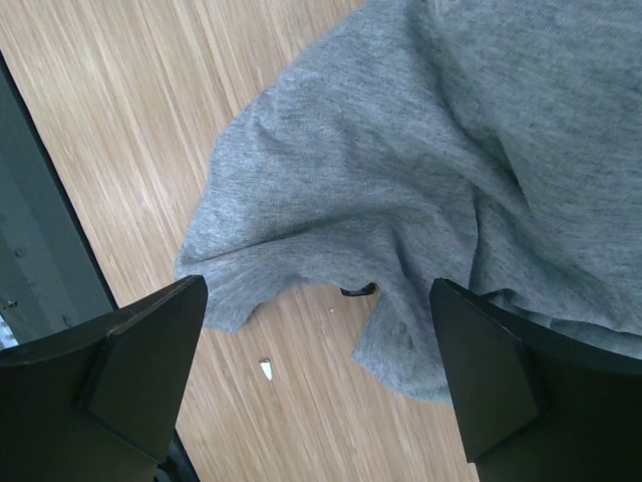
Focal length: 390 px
Q: Now determine: the spot at pixel (x=270, y=144) or the spot at pixel (x=446, y=290), which is farther from the camera?
A: the spot at pixel (x=270, y=144)
Q: Now determine: the spot at pixel (x=496, y=249) or the spot at pixel (x=457, y=39), which is farther from the camera?
A: the spot at pixel (x=496, y=249)
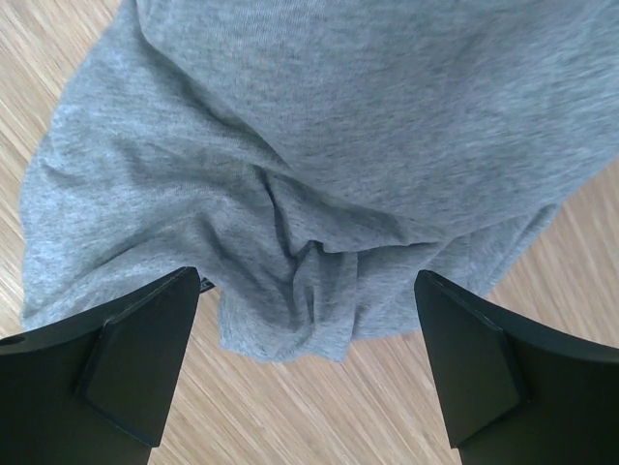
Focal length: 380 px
Q: Now determine: the spot at pixel (x=70, y=181) or the spot at pixel (x=248, y=53), which is farther from the camera?
A: the spot at pixel (x=70, y=181)
Q: Now determine: the spot at pixel (x=183, y=76) or the spot at pixel (x=380, y=312), which is farther from the camera?
A: the spot at pixel (x=380, y=312)
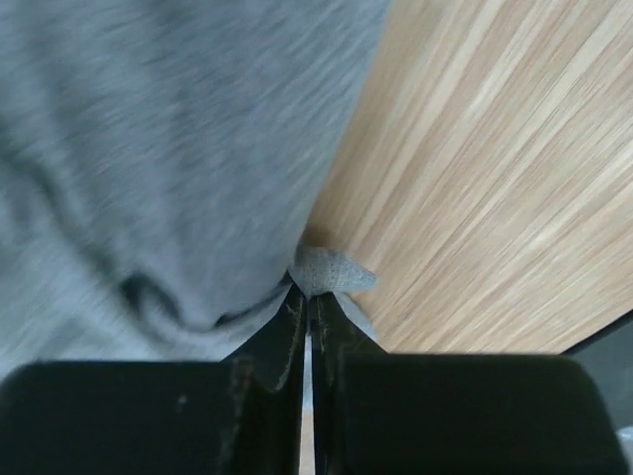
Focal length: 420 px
Q: Now determine: the spot at pixel (x=473, y=200) or the spot at pixel (x=339, y=130), which is farther from the camera?
A: the spot at pixel (x=473, y=200)
Q: Now determine: the spot at pixel (x=43, y=260) or the spot at pixel (x=178, y=124), which is farther from the camera?
A: the spot at pixel (x=43, y=260)
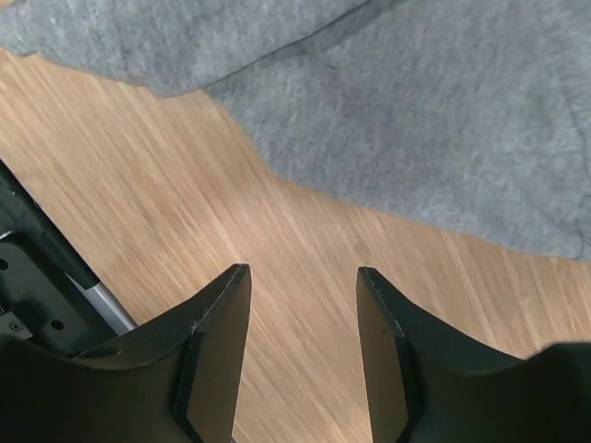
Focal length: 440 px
Q: Now determine: the spot at pixel (x=517, y=350) or the spot at pixel (x=187, y=105), which is farther from the camera?
A: the spot at pixel (x=517, y=350)
